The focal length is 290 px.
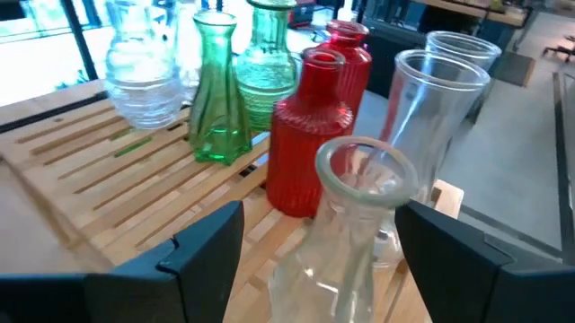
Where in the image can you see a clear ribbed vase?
(144, 85)

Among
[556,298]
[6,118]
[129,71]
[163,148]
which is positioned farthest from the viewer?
[6,118]

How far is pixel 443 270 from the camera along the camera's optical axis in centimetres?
7.6

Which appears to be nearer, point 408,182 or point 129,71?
point 408,182

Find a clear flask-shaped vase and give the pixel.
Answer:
(346, 234)

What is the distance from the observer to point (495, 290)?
5.9 cm

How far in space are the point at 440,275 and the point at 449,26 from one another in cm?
368.3

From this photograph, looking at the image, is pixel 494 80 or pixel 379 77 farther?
pixel 494 80

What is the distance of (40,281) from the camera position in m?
0.04

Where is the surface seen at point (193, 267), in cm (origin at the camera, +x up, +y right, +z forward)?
(-2.3, -2.2, 6.4)

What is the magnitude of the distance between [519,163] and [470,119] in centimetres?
63.6

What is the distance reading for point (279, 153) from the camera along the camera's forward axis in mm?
214

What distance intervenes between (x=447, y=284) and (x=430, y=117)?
0.323ft

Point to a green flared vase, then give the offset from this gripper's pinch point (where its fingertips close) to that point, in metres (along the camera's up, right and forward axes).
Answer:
(216, 99), offset (0.074, -0.078, 0.145)

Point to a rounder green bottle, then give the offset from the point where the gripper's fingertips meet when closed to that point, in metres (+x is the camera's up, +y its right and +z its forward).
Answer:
(268, 66), offset (0.112, -0.035, 0.177)

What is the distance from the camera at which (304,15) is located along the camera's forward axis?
3809mm

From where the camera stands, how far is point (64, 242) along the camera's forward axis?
0.37m

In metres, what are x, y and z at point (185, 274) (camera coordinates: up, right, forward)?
(-0.023, -0.023, 0.061)

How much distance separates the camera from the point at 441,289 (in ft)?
0.25

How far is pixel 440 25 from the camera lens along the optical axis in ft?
9.90

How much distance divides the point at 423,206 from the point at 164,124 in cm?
29.0
